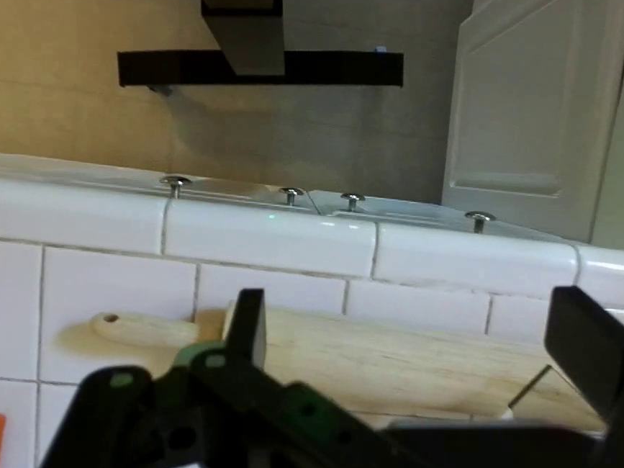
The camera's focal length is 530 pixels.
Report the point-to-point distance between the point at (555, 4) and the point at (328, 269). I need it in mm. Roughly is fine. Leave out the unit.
597
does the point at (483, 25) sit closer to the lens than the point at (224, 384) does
no
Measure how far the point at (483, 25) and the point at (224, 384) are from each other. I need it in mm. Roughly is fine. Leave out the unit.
1101
